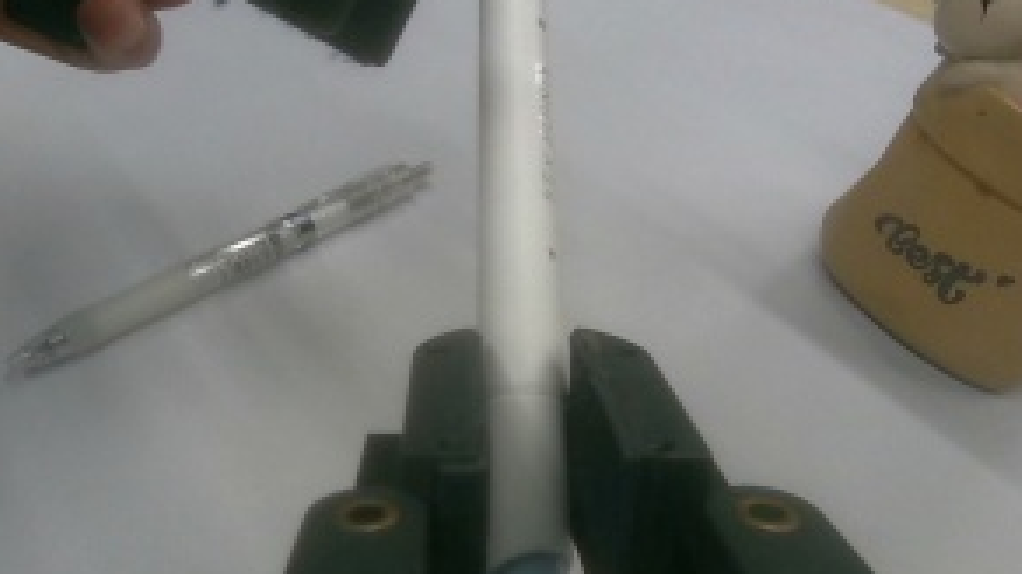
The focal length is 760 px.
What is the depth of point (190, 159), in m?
0.280
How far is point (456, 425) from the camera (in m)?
0.075
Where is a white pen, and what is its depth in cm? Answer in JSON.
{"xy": [369, 194], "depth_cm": 26.1}
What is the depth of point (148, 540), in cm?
18.1
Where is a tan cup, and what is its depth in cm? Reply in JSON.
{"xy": [1002, 239], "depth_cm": 19.3}
